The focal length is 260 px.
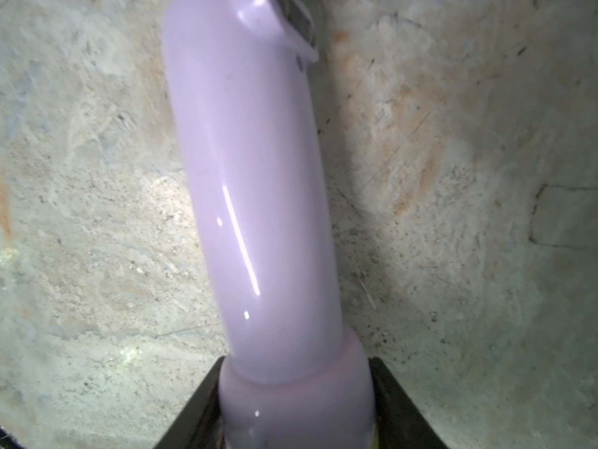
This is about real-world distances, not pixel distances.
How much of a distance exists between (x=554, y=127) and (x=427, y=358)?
84 mm

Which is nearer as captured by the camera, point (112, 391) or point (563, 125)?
point (563, 125)

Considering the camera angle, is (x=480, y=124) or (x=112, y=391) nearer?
(x=480, y=124)

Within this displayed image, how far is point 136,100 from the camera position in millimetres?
92

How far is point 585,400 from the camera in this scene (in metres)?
0.098

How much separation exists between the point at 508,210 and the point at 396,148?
4.2 cm

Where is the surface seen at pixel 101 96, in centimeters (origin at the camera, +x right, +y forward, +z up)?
(-7.2, 9.3, 4.4)

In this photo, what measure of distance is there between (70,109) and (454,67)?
134 mm

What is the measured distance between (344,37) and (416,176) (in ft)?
0.157

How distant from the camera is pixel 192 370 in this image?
0.360 feet

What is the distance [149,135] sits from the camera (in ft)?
0.309

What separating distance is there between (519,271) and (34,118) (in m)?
0.185

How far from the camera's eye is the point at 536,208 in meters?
0.088

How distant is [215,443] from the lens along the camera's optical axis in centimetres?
7.6

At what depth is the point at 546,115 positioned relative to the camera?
3.26 inches

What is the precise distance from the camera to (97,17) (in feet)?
0.291

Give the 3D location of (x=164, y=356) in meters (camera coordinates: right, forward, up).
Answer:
(-0.057, 0.110, -0.052)

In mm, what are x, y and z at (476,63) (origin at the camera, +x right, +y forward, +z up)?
(55, 82, 47)

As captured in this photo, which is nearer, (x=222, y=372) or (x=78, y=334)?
(x=222, y=372)

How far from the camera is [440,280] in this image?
0.094 meters

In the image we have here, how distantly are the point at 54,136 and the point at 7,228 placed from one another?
1.72 inches
